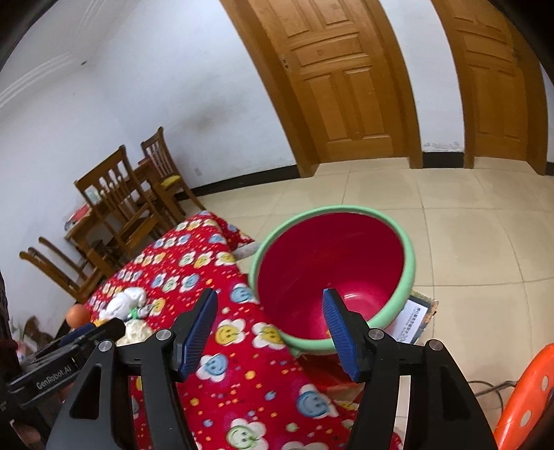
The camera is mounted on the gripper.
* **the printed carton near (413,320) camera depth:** 36.5 cm.
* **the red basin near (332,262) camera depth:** 42.7 cm.
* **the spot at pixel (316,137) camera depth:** 162.1 cm.
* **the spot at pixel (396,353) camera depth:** 6.0 cm.
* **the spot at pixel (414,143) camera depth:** 110.2 cm.
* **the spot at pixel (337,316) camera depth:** 9.0 cm.
